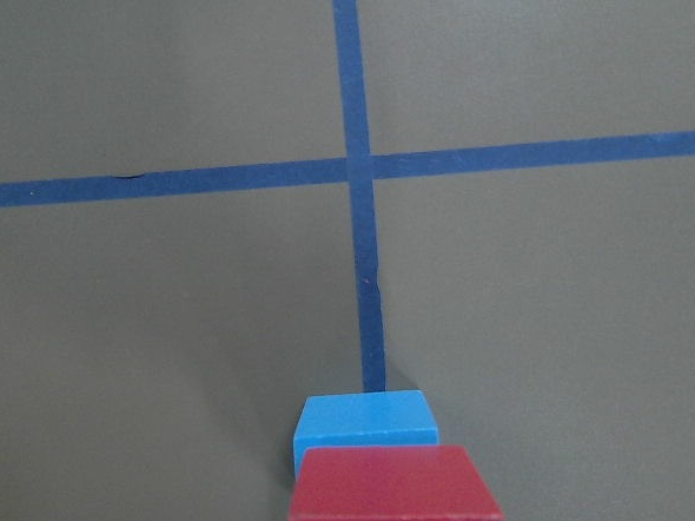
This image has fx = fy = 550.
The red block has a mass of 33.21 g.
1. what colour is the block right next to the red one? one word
Blue
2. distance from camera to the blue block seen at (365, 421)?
approximately 19.0 centimetres
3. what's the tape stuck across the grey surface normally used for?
It's normally used for masking or marking off areas.
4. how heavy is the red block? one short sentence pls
The red block has a mass of 33.21 g.
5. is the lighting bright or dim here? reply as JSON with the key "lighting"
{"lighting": "dim"}
